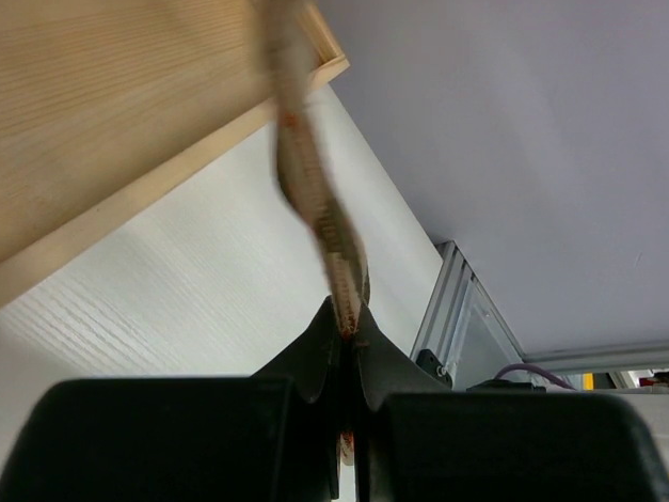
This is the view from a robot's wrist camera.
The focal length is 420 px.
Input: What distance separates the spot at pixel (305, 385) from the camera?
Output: 7.5 centimetres.
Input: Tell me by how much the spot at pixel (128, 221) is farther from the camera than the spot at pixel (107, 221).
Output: The gap is 5.9 centimetres.
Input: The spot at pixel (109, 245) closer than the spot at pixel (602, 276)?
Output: yes
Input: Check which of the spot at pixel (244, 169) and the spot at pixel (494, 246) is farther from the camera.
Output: It's the spot at pixel (494, 246).
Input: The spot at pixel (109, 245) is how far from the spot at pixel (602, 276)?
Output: About 63.4 centimetres.
